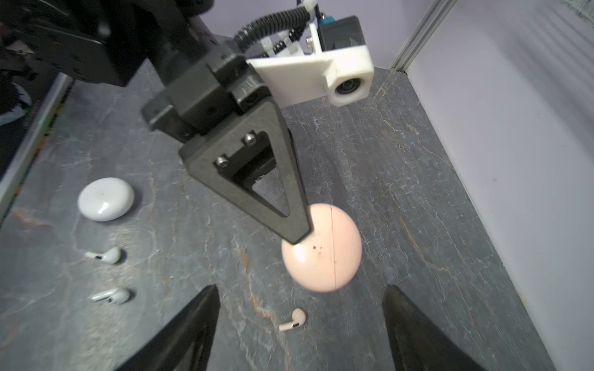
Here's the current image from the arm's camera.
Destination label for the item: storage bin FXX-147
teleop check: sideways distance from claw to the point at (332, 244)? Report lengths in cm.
2.0 cm right, roughly.
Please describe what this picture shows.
The picture shows a black robotic gripper with a small camera mounted on it near a rounded pale pink object, with white earbuds and a rounded white object on a dark grey, streaked surface.
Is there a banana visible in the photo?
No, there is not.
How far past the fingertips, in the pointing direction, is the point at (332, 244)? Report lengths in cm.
3.3 cm from the fingertips.
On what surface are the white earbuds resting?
On a dark grey, streaked surface.
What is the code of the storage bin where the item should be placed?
The item should be placed in storage bin FXX-147.
